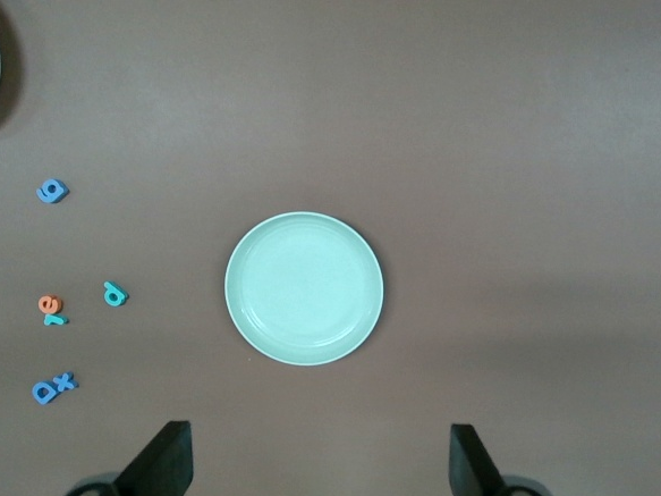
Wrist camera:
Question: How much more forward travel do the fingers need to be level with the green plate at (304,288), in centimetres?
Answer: 41.0 centimetres

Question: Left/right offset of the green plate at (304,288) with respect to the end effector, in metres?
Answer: left 0.050 metres

